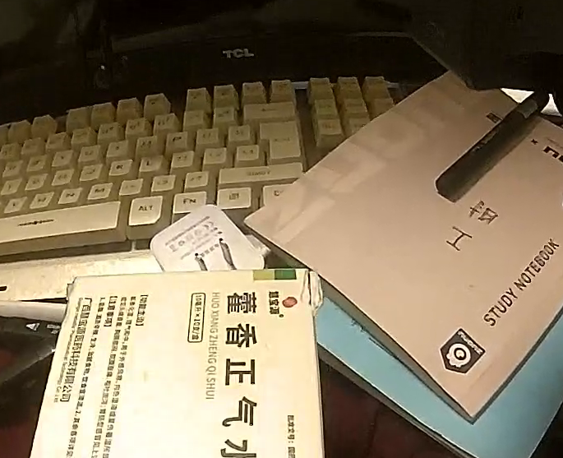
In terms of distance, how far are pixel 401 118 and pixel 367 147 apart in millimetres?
34

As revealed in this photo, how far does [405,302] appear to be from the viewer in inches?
7.92

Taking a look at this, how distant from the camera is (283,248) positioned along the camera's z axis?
0.226 metres

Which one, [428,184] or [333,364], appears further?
[428,184]

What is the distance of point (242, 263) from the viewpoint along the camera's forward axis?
230 mm

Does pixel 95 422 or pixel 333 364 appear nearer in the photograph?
pixel 95 422

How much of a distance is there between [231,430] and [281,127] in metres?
0.226

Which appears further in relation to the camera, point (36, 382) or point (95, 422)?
point (36, 382)

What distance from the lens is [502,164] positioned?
0.833ft

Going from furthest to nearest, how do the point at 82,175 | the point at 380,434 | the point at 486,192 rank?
1. the point at 82,175
2. the point at 486,192
3. the point at 380,434

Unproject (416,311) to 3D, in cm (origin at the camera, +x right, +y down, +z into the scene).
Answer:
(5.5, 3.1, 19.8)

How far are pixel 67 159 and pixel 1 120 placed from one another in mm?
90

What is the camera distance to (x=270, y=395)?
0.114m

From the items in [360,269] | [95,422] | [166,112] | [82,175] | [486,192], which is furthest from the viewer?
[166,112]

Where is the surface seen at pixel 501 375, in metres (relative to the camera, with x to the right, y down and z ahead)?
(0.088, 0.051, 0.179)

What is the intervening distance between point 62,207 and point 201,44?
13.9 centimetres

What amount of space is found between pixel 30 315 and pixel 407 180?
20.1cm

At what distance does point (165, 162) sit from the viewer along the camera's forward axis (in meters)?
0.297

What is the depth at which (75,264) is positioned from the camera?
0.266 m

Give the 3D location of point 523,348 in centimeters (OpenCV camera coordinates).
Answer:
(10.1, 4.2, 18.7)

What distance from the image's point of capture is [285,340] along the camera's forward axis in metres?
0.126

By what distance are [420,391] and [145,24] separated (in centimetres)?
26.7

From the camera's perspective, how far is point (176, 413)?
109 millimetres
